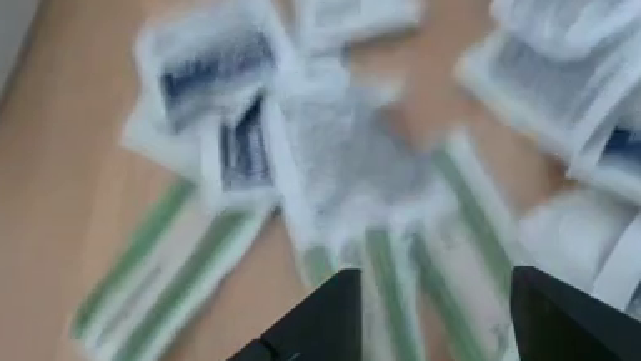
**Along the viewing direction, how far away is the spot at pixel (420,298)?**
about 14.6 cm

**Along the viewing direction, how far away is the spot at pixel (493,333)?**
about 13.9 cm

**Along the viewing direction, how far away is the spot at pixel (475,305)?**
about 14.2 cm

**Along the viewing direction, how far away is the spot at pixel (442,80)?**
about 16.8 cm

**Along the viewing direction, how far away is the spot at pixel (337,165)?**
about 16.0 cm

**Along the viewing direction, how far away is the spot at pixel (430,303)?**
about 14.5 cm

